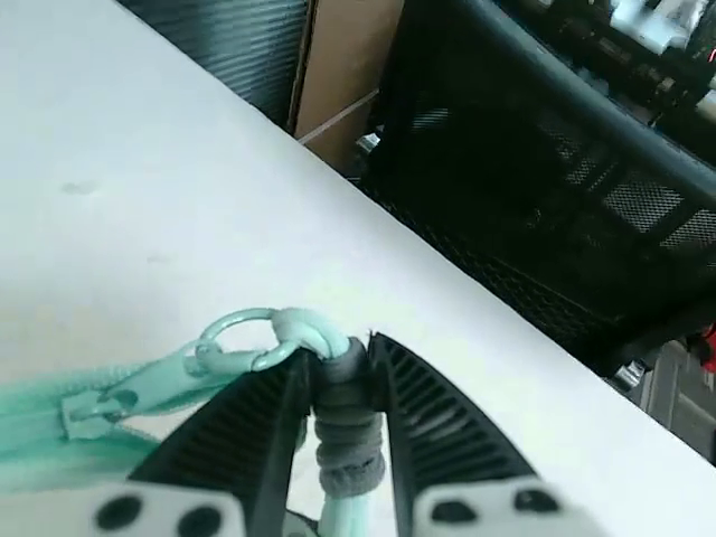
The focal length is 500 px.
**what is distance of the zipper slider at (x=95, y=411) to the camera
No need to be exact. Answer in a sentence.**
From where the picture was taken, the zipper slider at (x=95, y=411) is about 132mm away.

**Tell me how far into the scene the spot at (x=175, y=284) sits, measured from the camera. No need to be exact. Answer in a sentence.**
Looking through the camera, the spot at (x=175, y=284) is about 371mm away.

**Q: distance between the spot at (x=484, y=130) and the zipper slider at (x=95, y=411)? No need to be exact. Answer in a sentence.**
Going straight from the spot at (x=484, y=130) to the zipper slider at (x=95, y=411) covers 472mm.

